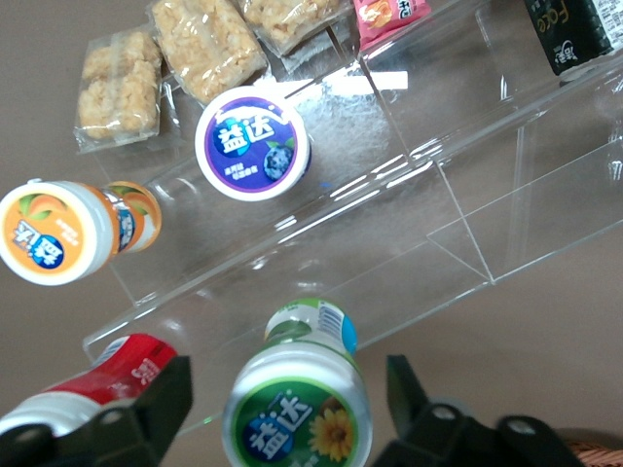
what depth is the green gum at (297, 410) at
It's roughly 13.0 centimetres from the lens.

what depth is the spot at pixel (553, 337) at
It's roughly 35.3 centimetres from the lens.

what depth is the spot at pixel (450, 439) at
It's roughly 8.8 centimetres from the lens.

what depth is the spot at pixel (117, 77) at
It's roughly 30.3 centimetres from the lens.

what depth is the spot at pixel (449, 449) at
It's roughly 8.4 centimetres from the lens.

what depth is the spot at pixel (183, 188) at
It's roughly 35.3 centimetres from the lens.

